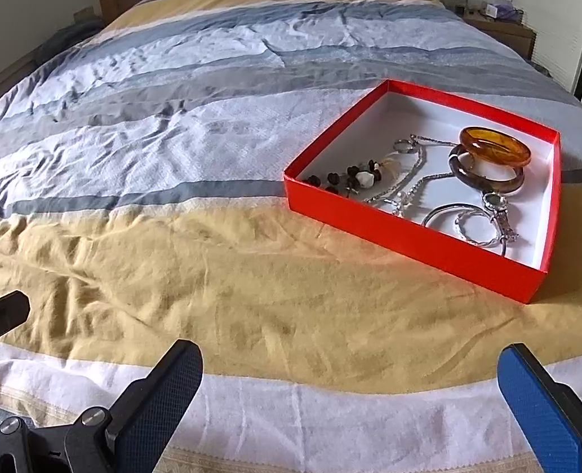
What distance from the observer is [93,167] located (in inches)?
15.64

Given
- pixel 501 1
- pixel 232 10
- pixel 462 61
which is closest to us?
pixel 462 61

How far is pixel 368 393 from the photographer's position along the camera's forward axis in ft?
0.570

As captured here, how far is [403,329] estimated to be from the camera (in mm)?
198

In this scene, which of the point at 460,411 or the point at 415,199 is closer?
the point at 460,411

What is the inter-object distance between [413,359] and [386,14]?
1.029 m

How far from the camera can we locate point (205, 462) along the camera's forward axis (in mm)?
152

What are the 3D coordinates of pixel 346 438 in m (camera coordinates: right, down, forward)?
(0.025, 0.103, 0.155)

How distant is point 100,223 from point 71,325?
0.118 metres

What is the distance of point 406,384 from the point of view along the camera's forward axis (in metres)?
0.173

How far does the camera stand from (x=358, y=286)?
0.741ft

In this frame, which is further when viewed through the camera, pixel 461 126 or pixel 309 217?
pixel 461 126

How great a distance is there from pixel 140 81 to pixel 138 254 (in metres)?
0.517

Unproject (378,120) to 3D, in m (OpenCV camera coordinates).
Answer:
(0.094, -0.130, 0.362)

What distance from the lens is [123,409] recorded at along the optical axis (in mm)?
72

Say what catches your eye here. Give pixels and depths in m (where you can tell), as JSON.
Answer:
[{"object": "nightstand", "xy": [501, 23], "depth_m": 1.220}, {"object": "red box", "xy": [394, 235], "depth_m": 0.233}, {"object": "dark-and-white bead bracelet", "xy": [349, 181]}, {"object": "striped bedspread", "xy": [230, 266], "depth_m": 0.252}, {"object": "amber bangle", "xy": [495, 146]}, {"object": "brown bangle", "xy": [489, 181]}]

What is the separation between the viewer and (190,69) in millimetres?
618

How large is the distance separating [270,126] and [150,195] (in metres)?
0.153
